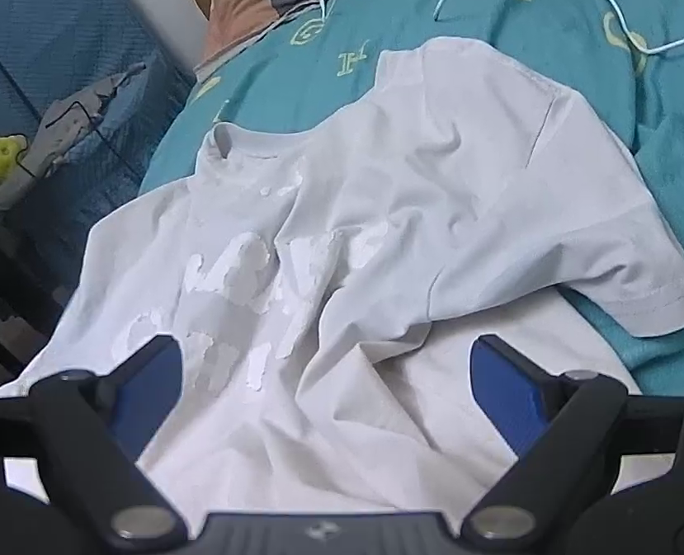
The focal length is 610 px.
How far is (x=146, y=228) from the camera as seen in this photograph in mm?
586

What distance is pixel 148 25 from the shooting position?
4.230 ft

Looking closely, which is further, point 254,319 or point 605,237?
point 254,319

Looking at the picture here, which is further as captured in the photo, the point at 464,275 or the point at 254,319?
the point at 254,319

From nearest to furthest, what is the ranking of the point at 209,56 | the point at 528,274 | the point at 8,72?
the point at 528,274, the point at 209,56, the point at 8,72

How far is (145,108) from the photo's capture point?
1.064 metres

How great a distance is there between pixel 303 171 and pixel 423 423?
256mm

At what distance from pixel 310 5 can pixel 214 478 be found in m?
0.752

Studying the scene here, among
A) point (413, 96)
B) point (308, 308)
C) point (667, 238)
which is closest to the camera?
point (667, 238)

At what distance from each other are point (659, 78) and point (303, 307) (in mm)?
297

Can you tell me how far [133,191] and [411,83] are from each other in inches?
29.75

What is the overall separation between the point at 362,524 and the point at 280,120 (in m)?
0.611

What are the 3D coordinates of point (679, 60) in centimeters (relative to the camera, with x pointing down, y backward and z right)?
(-15.0, -38.0, 24.9)

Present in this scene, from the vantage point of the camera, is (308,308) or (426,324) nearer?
(426,324)

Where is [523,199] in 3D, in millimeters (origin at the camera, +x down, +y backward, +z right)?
(-42, -333, 102)

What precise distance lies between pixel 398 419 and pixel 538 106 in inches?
9.34

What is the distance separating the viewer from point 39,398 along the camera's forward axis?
0.279ft

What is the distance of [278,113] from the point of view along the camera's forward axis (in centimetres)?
65.3

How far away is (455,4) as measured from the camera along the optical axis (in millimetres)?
607

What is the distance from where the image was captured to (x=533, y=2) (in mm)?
537

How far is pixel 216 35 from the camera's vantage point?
3.215 feet

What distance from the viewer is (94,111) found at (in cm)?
105.8

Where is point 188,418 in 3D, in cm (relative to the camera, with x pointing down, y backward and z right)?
(8.6, -35.6, -9.1)
